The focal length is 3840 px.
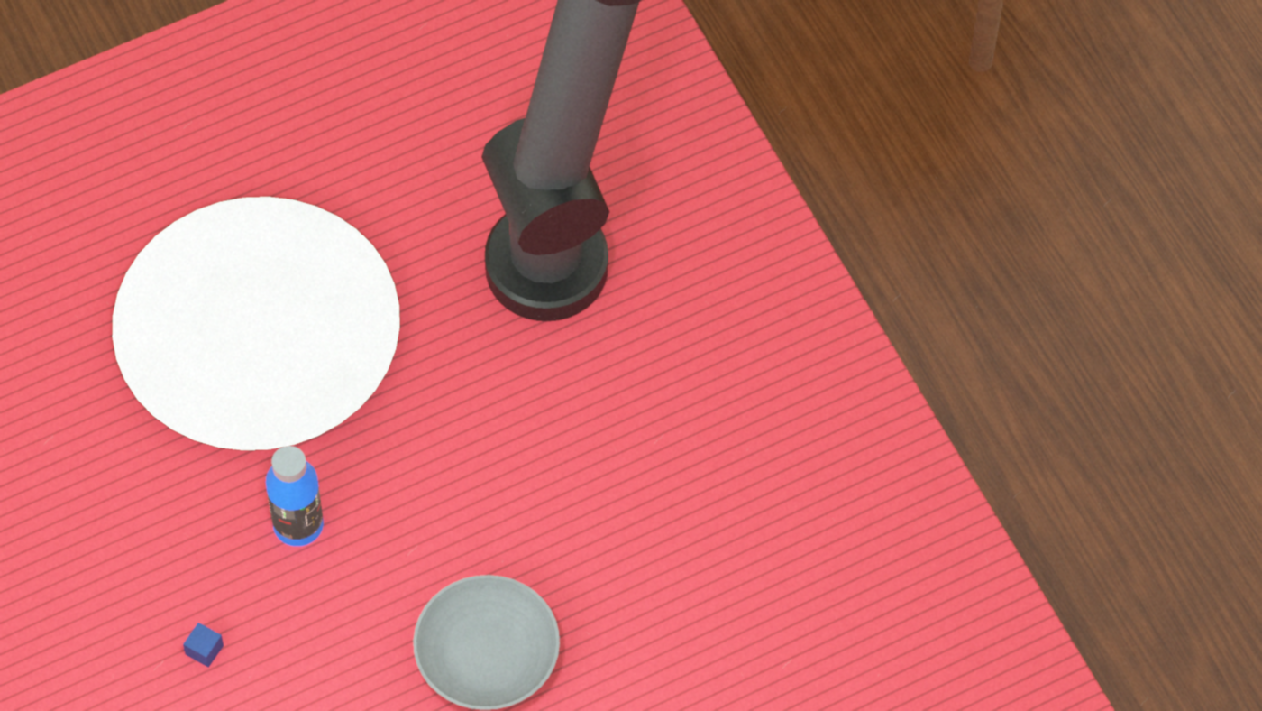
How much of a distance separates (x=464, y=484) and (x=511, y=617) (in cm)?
14.4

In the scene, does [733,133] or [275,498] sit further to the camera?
[733,133]

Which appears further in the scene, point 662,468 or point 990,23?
point 990,23

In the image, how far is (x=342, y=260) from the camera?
143.41 inches

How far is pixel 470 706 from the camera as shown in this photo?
3415 mm

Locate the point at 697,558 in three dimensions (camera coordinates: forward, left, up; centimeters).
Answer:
(351.6, -6.1, -18.6)

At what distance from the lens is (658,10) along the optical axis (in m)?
3.790

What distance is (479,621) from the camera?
348.0cm

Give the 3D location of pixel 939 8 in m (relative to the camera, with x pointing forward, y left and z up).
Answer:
(4.624, -0.372, 0.418)

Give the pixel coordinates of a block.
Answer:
(203, 644)

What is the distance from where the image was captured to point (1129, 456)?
14.268 ft

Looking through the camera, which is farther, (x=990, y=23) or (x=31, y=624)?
(x=990, y=23)

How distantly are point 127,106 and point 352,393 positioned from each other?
15.48 inches

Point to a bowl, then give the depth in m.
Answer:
(486,641), 3.471 m

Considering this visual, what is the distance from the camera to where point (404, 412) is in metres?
3.581

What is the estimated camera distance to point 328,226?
11.992 ft

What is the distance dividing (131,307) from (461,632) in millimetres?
456

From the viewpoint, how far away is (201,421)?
140.14 inches

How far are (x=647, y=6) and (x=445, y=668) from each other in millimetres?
733
